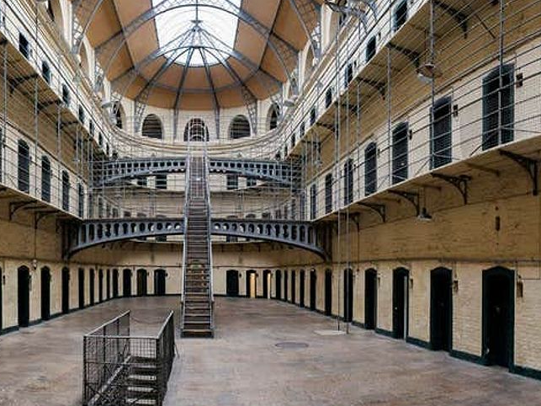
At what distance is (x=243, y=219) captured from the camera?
21.0 meters

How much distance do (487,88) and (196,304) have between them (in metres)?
9.54

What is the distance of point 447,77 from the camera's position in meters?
13.2

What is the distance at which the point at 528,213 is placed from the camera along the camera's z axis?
1060 cm

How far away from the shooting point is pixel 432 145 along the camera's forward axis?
13.0 meters

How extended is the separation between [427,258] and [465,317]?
1.95 metres

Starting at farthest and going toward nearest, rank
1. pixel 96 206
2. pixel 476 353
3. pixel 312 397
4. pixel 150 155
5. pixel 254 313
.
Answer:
pixel 150 155 → pixel 96 206 → pixel 254 313 → pixel 476 353 → pixel 312 397

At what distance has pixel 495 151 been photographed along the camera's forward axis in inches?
371

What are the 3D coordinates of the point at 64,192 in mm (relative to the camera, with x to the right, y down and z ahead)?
(-8058, -395, 21129)

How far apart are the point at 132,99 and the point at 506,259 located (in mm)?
28557

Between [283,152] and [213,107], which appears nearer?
[283,152]

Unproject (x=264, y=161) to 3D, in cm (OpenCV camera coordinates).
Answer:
(-35, -210, 2838)

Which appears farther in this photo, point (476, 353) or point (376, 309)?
point (376, 309)

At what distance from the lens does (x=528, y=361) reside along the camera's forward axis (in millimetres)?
10643

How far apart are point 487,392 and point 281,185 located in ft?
74.9

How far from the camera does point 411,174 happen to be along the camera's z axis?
14859 millimetres

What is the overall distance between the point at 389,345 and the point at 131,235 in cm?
1018

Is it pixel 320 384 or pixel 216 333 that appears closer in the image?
pixel 320 384

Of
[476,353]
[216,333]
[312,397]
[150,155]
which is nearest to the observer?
[312,397]

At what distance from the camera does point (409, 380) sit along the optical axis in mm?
10319

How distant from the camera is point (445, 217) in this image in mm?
13307

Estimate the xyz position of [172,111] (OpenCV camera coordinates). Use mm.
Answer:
(-6574, -6149, 37147)

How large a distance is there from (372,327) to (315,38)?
12464 millimetres
